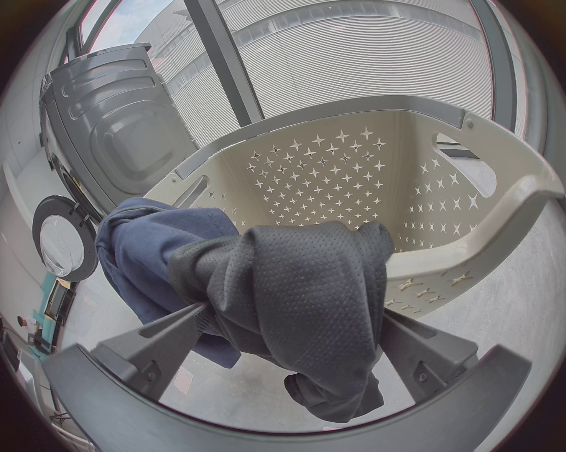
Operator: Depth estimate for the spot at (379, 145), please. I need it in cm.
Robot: 20.7
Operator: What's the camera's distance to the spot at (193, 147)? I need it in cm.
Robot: 47.5
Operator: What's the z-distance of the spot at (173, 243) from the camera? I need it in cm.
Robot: 8.8
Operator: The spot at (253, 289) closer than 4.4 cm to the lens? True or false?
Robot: False.
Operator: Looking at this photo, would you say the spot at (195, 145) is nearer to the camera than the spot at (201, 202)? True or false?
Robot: False.
